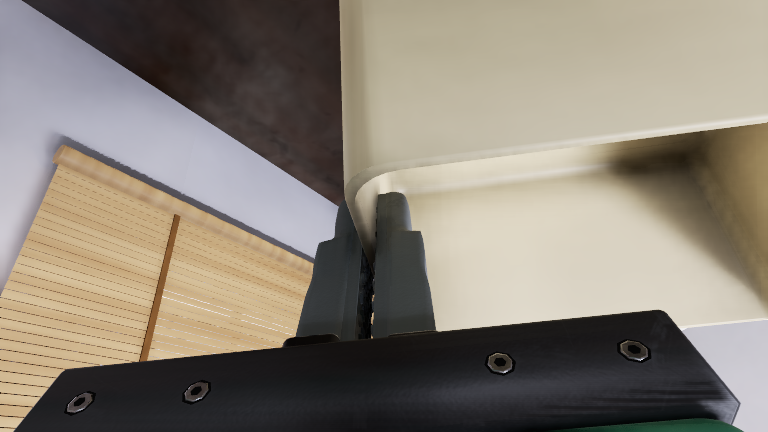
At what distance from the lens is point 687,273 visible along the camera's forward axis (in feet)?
0.785

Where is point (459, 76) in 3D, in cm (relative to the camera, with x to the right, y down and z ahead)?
(1.8, -3.3, 10.3)

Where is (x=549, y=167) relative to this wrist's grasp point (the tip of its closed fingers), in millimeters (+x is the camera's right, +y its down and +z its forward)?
(109, -32, 114)

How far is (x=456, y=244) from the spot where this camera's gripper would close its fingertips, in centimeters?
11.2

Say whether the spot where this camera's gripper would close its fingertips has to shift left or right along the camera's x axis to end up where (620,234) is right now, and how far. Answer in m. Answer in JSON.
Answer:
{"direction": "right", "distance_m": 0.142}

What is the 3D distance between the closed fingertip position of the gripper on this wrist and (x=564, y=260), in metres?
0.141

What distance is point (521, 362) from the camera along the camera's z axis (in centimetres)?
6.9

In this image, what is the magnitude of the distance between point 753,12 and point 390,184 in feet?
0.635

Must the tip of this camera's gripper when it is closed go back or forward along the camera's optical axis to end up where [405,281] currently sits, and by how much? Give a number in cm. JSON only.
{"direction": "back", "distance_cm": 5.4}

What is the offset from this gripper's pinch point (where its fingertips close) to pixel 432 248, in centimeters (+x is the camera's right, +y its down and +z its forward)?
(3.3, 1.9, 10.1)

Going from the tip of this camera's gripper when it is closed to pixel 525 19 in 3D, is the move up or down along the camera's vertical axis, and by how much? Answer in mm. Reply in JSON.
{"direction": "up", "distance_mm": 51}

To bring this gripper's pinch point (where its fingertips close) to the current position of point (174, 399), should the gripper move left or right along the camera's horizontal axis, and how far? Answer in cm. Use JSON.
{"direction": "left", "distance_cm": 3.2}

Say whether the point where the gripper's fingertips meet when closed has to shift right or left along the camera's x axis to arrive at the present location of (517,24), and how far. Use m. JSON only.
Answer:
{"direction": "right", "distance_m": 0.037}

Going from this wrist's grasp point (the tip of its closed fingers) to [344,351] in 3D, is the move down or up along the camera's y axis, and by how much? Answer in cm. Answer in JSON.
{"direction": "down", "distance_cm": 2.3}

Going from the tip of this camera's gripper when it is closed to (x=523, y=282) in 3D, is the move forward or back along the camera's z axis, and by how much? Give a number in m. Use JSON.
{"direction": "forward", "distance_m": 0.083}

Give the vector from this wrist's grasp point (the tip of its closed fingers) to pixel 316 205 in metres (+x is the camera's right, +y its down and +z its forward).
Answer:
(-0.140, -0.023, 0.754)

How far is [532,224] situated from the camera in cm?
26.6

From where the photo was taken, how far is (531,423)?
6.0cm

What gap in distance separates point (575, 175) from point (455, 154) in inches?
8.54

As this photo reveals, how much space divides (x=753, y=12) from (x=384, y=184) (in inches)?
5.85
